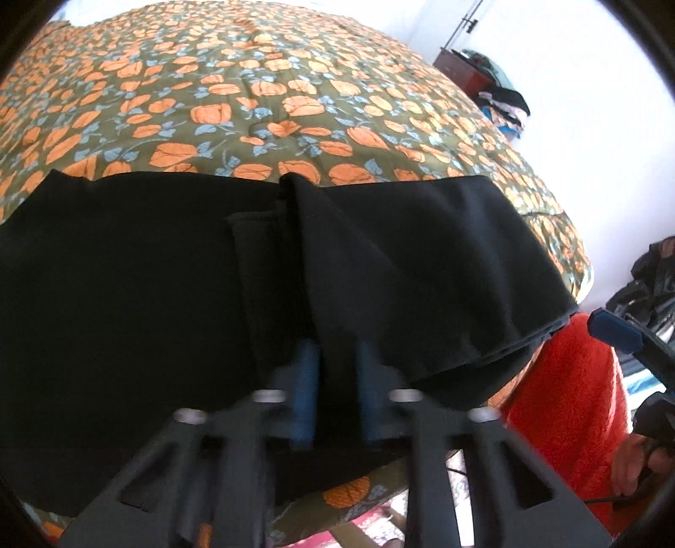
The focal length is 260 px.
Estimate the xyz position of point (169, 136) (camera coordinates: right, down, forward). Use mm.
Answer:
(-156, -135, 183)

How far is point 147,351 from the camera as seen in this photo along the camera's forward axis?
10.5 centimetres

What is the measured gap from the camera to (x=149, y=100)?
20.5 cm

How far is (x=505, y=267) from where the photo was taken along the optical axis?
16.0cm

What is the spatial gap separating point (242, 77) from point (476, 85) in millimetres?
1858

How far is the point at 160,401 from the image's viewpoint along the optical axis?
97 millimetres

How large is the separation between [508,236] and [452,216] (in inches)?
2.38

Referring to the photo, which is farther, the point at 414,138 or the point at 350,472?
the point at 414,138

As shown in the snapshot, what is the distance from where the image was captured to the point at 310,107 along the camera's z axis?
27.0cm

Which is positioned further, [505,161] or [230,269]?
[505,161]

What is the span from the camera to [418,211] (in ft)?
0.545

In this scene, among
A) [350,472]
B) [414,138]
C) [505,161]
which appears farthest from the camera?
[505,161]

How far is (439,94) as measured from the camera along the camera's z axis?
1.581ft

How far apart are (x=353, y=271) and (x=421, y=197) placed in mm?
86

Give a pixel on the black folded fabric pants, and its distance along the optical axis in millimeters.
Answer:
(176, 269), 125 millimeters

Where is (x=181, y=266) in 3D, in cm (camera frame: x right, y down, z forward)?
(-8.4, -0.7, 12.6)

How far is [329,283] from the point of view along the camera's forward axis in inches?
4.98

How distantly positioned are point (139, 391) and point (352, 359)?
111mm
